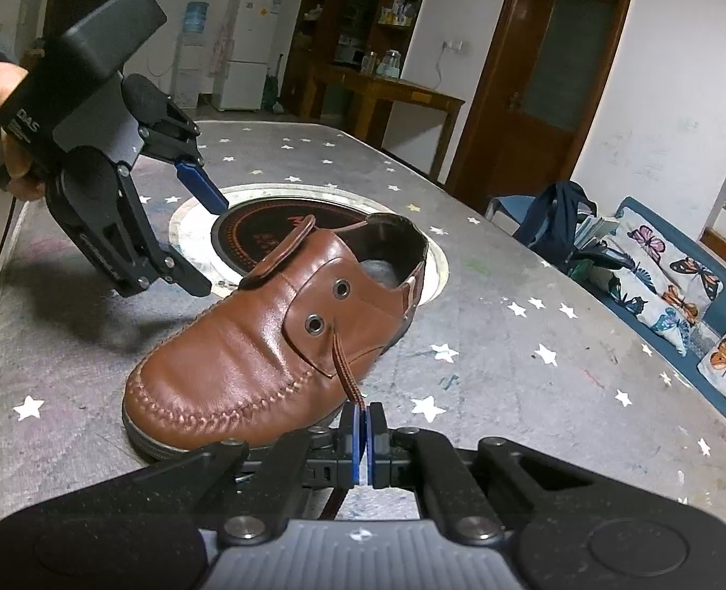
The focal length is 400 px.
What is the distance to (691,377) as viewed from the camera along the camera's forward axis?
1051 mm

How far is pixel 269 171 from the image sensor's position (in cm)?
59.5

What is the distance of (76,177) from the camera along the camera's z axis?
0.157m

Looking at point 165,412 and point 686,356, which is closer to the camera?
point 165,412

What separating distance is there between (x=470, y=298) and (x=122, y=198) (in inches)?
13.42

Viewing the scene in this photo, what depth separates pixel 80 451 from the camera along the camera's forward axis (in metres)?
0.170

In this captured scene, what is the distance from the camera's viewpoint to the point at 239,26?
11.057 feet

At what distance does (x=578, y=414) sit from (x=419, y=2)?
3294mm

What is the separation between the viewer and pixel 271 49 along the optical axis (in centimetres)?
380.7

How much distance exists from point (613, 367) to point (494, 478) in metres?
0.392

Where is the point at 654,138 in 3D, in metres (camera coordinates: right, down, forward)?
(1.424, -0.787, 1.438)

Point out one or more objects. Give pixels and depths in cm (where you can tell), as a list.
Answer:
- brown lace (347, 378)
- glossy brown leather shoe (274, 341): 21.4 cm
- grey star-speckled table (548, 330): 40.1 cm

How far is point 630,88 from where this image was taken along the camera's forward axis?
4.826ft

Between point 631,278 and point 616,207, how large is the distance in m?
0.569

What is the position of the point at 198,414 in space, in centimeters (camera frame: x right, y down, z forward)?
(-8.1, 5.8, 17.5)

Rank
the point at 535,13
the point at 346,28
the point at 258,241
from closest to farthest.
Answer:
the point at 258,241, the point at 535,13, the point at 346,28

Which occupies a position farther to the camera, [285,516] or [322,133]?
[322,133]

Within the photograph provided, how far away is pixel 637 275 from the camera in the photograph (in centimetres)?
135.2
